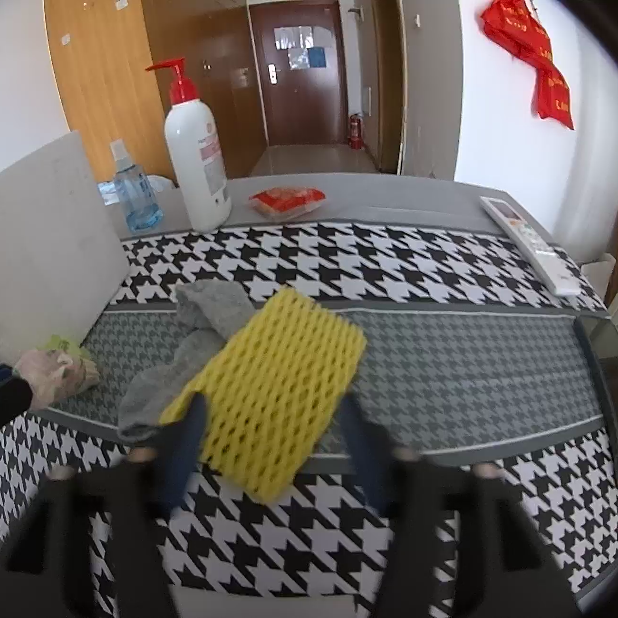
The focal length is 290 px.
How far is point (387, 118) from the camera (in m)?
1.922
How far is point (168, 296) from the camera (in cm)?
24.2
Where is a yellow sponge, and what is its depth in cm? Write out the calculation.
Pixel: (275, 385)
Edges: (219, 353), (327, 426)
Apparent size = √((327 - 219)² + (426 - 353)²) = 130 px
Actual size ≈ 6.7 cm
Depth = focal length × actual size / apparent size = 290 × 6.7 / 130 = 14.9 cm
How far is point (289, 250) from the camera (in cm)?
26.4
